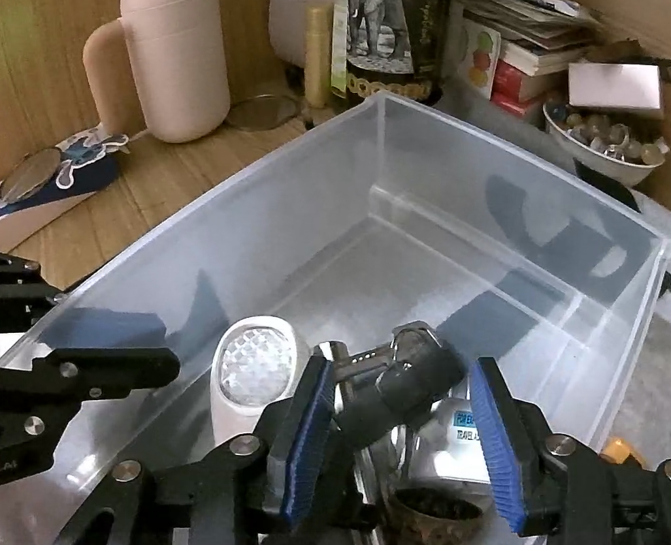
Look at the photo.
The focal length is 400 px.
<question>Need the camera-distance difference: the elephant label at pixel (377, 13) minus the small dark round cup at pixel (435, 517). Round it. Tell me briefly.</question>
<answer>Just about 11 cm.</answer>
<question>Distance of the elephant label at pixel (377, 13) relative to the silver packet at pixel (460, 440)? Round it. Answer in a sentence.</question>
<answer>It comes to 24 cm.</answer>
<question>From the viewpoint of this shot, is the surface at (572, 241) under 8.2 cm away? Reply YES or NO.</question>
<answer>NO.</answer>
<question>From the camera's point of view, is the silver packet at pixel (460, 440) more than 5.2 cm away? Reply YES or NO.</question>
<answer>YES.</answer>
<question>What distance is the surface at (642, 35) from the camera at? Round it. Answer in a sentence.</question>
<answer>Its depth is about 22 cm.</answer>
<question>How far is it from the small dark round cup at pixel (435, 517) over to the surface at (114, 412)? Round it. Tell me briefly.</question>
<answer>Approximately 15 cm.</answer>
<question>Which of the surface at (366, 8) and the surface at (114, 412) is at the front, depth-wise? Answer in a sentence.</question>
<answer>That's the surface at (114, 412).</answer>
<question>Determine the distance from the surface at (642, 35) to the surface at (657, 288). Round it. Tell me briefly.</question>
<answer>Around 27 cm.</answer>
